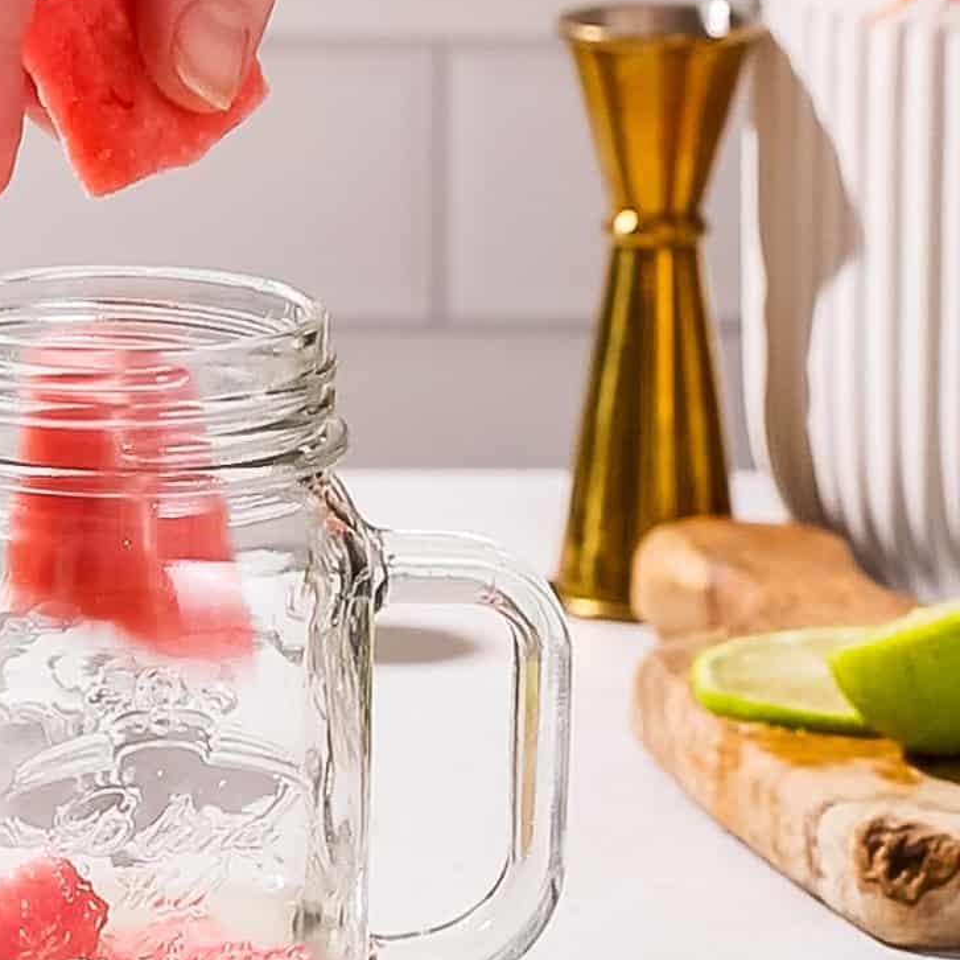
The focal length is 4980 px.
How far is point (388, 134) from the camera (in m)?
1.377
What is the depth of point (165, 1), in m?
0.707
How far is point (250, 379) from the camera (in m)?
0.689
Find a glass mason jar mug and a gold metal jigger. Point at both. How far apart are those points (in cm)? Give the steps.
Glass mason jar mug: pixel (156, 736), depth ≈ 70.6 cm
Gold metal jigger: pixel (649, 284), depth ≈ 95.1 cm
Offset across the image ≈ 11.4 cm
Depth offset = 95.1 - 70.6 = 24.5 cm
Straight-line distance = sqrt(offset across the image^2 + depth offset^2) = sqrt(11.4^2 + 24.5^2) = 27.0 cm
